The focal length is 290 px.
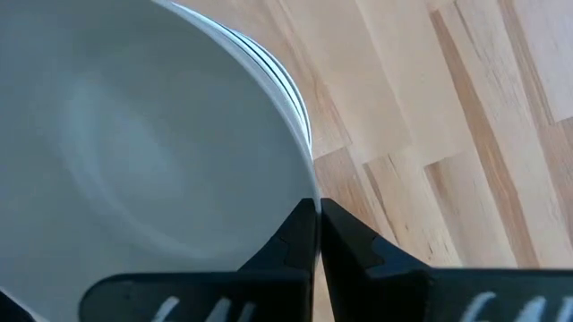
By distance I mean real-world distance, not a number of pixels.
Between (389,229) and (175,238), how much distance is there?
0.197 m

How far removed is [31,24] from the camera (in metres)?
0.103

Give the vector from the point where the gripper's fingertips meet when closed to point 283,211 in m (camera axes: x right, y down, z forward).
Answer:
(-0.014, 0.001, 0.007)

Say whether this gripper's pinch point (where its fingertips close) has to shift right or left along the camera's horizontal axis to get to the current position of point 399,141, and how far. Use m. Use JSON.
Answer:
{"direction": "right", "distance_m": 0.080}

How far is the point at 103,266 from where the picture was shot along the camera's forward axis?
0.136 metres

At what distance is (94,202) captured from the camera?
0.138 metres

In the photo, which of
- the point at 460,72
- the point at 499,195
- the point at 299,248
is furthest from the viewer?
the point at 499,195

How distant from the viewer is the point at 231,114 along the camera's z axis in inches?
4.47

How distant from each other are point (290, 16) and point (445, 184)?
19.0 cm

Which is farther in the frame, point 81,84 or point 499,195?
point 499,195

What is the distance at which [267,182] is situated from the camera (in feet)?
0.385

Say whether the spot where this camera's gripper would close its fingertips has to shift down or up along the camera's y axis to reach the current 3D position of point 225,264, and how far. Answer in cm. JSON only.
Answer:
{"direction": "down", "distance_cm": 2.8}

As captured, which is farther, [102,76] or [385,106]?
[385,106]

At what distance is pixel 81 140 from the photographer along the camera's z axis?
0.130m

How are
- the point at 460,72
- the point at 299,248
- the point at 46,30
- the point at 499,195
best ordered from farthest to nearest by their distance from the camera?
the point at 499,195 > the point at 460,72 > the point at 46,30 > the point at 299,248

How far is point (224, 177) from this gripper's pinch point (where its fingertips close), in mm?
44

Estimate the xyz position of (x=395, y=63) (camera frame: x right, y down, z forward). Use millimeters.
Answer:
(81, -77, 226)

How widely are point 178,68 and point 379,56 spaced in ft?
0.547

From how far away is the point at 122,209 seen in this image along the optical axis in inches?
5.50

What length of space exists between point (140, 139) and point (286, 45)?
14.9 centimetres

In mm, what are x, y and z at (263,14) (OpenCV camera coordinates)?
(-22, -117, 230)

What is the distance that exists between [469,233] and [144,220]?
26.1cm

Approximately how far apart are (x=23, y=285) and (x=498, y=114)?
0.310 m

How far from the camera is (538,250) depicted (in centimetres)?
25.2

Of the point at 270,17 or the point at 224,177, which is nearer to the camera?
the point at 224,177

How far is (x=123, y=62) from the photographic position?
0.375ft

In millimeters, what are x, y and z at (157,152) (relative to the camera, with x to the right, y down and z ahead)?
(-60, -4, 130)
